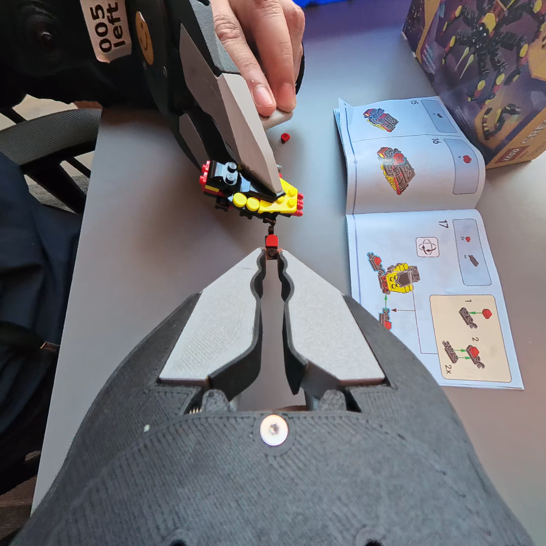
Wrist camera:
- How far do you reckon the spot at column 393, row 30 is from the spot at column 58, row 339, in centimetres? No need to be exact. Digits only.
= 51
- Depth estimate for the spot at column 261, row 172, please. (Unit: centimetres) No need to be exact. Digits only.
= 13
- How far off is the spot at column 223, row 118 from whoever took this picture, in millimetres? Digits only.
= 129
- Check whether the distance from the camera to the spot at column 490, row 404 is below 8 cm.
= no
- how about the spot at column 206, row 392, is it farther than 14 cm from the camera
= no
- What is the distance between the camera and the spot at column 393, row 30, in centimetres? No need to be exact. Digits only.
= 26
